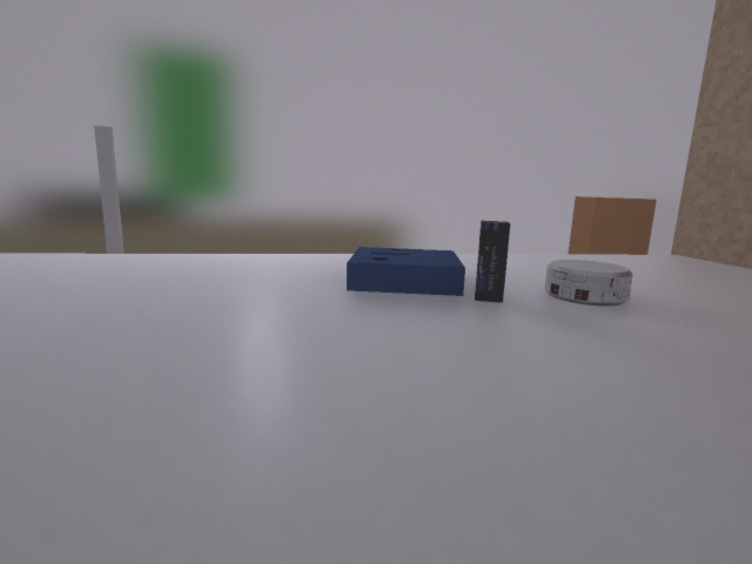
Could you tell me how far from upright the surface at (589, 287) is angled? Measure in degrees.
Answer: 0 degrees.
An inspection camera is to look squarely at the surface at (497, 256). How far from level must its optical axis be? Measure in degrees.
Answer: 0 degrees.
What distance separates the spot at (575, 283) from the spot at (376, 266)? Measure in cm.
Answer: 20.6 cm.
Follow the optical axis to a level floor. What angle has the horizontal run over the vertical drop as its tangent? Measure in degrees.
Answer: 77 degrees.
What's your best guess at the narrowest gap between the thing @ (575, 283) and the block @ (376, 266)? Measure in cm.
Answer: 9.4 cm.
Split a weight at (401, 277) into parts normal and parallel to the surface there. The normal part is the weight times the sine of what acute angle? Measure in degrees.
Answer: 0 degrees.
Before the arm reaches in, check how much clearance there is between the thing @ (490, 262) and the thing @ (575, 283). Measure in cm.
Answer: 5.6 cm.
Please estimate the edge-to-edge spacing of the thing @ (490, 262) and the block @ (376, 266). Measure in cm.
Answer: 1.2 cm.
